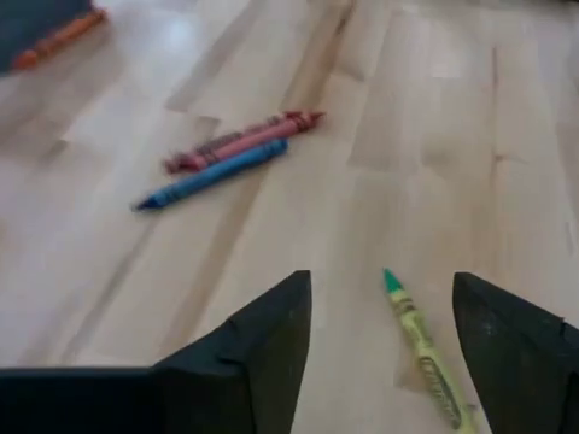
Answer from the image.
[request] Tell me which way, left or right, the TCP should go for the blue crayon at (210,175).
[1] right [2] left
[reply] 2
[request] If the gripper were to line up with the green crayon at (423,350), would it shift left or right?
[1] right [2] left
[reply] 1
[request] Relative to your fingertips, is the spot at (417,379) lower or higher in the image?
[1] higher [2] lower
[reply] 2
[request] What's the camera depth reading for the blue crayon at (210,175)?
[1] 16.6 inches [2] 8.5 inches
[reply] 2
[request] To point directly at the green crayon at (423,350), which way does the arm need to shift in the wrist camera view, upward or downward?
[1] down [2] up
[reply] 1
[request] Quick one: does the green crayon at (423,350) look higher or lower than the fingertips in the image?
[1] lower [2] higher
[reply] 1
